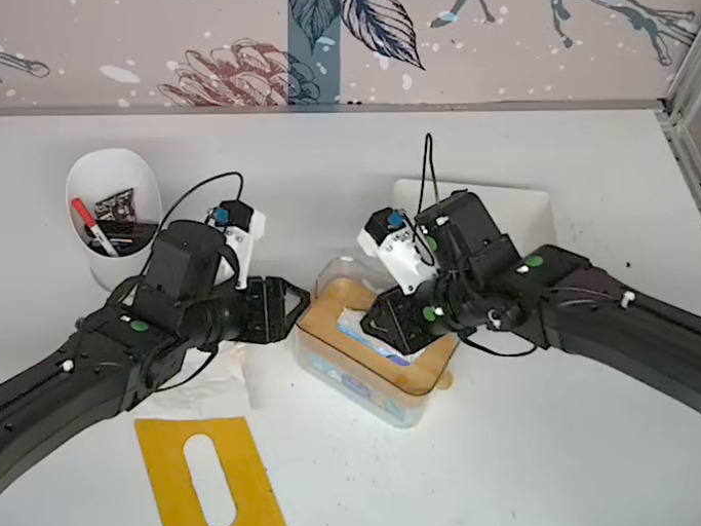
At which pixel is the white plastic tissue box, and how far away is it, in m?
(526, 215), 1.031 m
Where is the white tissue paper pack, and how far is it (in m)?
(216, 387), 0.854 m
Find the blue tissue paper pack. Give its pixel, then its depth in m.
(336, 372), 0.897 m
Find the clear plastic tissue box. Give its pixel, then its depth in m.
(336, 375), 0.901 m
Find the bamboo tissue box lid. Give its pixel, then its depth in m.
(334, 295), 0.942 m
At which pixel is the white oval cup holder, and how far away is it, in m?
(115, 199), 0.986 m
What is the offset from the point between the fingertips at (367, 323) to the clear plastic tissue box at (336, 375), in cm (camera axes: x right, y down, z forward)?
-3.5, 7.0, 3.3
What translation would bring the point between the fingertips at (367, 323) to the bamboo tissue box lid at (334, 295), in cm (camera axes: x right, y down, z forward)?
-3.5, -2.0, 7.4
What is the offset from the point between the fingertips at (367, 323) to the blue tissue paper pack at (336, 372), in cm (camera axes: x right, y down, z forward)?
-3.5, 6.5, 2.9
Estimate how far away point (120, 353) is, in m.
0.611
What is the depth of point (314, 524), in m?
0.824
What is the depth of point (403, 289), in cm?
78.1
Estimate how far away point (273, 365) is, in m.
0.948
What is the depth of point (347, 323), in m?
0.903
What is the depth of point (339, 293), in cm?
94.2
